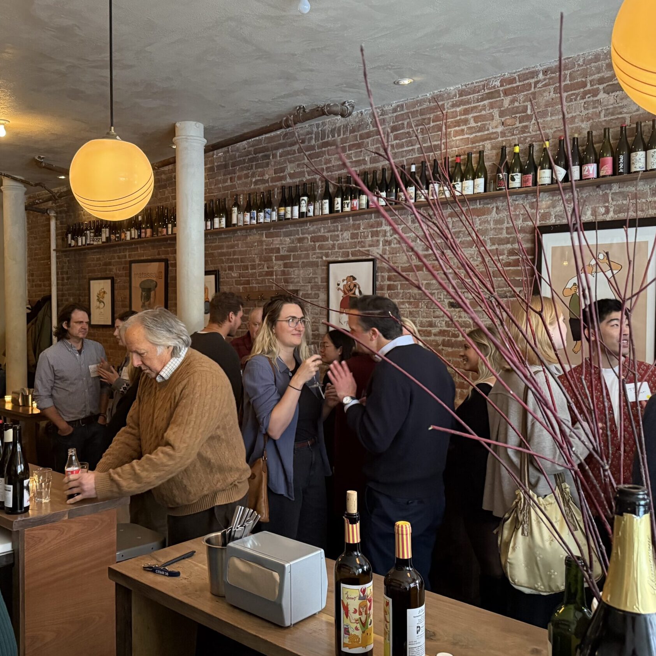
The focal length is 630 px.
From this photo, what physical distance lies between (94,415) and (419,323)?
2.65 meters

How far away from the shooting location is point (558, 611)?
114cm

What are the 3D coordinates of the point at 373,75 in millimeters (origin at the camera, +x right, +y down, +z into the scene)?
(310, -1721, 4277)

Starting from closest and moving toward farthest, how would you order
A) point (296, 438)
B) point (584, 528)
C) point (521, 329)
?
point (521, 329), point (584, 528), point (296, 438)

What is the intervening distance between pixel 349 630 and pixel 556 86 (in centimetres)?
358

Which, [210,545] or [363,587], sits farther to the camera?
[210,545]

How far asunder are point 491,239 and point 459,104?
1007 millimetres

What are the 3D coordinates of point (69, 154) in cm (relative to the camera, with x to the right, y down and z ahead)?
(-277, -185, 672)

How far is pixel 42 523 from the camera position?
2.42m

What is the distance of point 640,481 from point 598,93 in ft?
11.1

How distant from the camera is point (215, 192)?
20.6ft

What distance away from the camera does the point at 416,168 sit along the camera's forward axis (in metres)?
4.70

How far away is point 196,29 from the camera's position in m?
3.63

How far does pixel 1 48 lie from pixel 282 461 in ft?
10.4

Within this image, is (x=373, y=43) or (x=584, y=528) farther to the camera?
(x=373, y=43)

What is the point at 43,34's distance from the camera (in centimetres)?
373

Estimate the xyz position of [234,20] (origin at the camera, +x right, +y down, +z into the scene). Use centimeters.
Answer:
(-53, -172, 352)

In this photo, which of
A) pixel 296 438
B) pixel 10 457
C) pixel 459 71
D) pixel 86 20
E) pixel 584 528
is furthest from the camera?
pixel 459 71

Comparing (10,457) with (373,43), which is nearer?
(10,457)

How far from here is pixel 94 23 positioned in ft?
11.7

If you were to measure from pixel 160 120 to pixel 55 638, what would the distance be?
13.8 ft

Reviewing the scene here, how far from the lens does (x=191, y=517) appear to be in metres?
2.52

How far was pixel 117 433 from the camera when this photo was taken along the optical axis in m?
3.00
